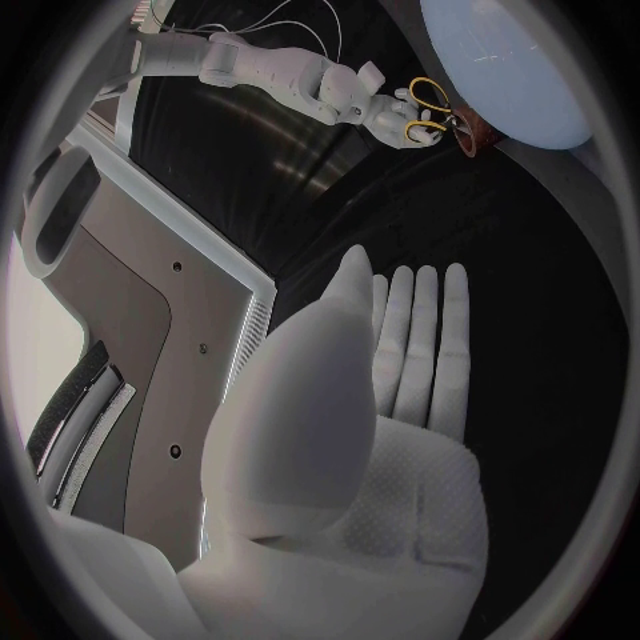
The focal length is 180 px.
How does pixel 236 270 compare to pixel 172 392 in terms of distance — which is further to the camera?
pixel 236 270

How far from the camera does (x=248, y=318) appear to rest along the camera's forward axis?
152.0 cm

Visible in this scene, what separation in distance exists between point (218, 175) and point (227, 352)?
46.15 inches

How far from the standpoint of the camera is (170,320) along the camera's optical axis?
1073mm

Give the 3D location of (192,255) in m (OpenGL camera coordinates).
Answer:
(-1.134, 0.469, -1.283)

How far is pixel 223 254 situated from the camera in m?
1.458

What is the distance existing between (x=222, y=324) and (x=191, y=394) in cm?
51.1

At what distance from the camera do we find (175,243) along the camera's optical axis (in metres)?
1.192

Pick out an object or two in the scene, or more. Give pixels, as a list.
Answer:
- scissors (427, 94)

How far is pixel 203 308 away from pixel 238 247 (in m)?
0.596

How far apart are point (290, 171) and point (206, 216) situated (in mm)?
942

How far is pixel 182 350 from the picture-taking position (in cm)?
109.7

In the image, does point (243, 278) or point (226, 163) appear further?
point (243, 278)

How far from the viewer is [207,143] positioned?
3.092 feet

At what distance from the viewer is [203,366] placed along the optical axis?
3.887 feet

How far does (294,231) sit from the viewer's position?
138.2cm

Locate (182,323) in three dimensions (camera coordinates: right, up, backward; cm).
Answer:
(-108.8, -0.4, -113.7)
